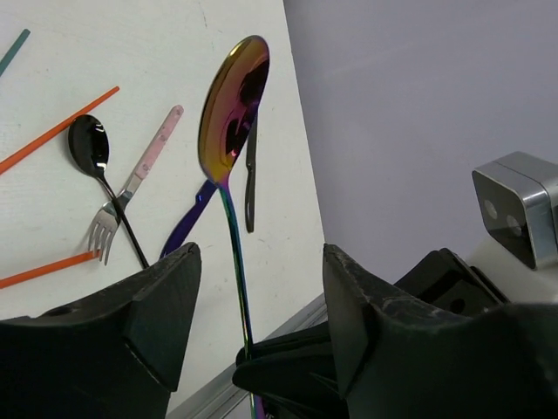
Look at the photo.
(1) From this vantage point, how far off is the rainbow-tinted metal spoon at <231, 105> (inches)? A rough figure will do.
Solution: Around 5 inches
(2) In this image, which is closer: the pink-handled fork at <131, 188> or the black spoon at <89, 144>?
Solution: The black spoon
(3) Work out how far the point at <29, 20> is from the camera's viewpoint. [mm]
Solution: Around 285 millimetres
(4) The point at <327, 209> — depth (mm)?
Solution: Around 784 millimetres
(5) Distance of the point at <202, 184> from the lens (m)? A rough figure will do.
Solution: Around 0.44 metres
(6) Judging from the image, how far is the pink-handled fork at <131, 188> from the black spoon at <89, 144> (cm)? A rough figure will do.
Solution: Around 6 centimetres
